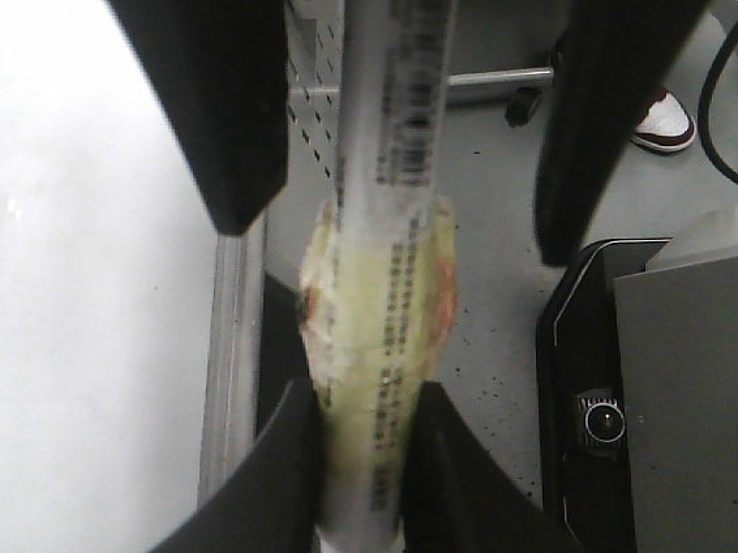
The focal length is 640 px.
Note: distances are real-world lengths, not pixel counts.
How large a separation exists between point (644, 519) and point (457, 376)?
0.36 metres

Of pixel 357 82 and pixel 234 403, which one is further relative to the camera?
pixel 234 403

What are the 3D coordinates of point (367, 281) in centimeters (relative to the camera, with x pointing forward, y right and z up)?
(9.5, 0.0, -0.1)

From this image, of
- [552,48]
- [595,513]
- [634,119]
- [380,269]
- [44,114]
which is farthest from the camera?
[552,48]

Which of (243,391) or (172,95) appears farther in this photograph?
(243,391)

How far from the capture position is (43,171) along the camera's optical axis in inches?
8.48

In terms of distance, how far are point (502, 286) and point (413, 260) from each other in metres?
0.99

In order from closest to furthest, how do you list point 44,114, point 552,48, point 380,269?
point 380,269, point 44,114, point 552,48

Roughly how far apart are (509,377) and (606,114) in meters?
0.99

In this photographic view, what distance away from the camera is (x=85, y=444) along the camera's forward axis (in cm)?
21.3

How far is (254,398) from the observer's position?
0.25 meters

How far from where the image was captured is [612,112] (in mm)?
71

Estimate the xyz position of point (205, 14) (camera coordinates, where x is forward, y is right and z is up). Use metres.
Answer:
(0.074, -0.019, 0.031)

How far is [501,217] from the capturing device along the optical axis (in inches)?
43.18

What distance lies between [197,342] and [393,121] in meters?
0.18

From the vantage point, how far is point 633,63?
67mm

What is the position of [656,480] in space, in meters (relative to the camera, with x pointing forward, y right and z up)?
(0.724, 0.315, -0.223)

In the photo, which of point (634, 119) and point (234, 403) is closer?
point (634, 119)

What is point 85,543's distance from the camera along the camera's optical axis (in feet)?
0.69

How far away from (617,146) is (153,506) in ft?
0.67

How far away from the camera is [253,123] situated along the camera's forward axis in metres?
0.09

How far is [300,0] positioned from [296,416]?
0.46m

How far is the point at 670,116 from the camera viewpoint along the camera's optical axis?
102.8 centimetres
